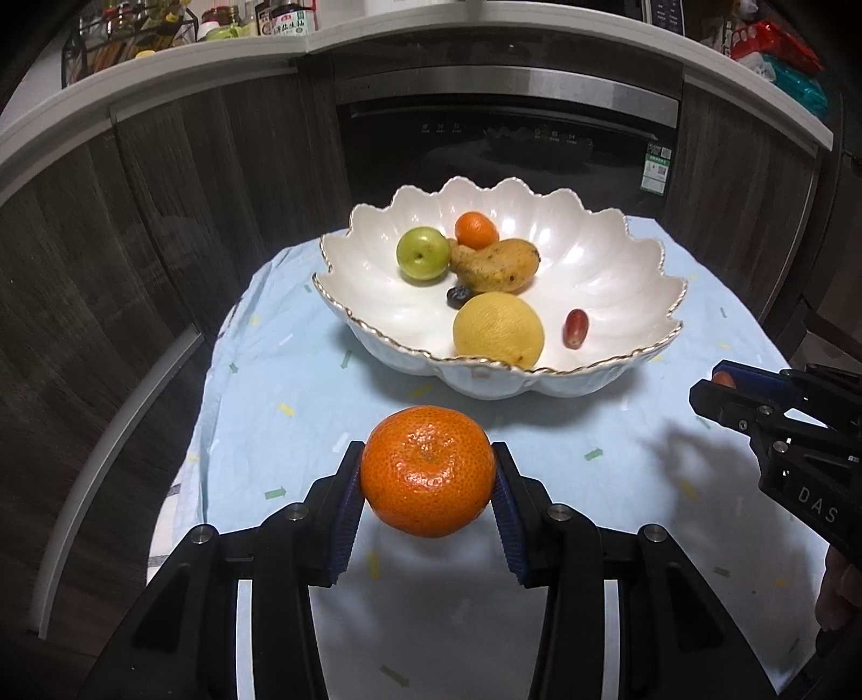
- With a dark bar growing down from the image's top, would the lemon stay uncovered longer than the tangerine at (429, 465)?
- no
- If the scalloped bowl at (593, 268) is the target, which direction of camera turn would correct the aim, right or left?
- right
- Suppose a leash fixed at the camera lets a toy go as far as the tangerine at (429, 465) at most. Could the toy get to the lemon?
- no
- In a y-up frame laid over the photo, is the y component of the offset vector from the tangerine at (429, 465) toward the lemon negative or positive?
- positive
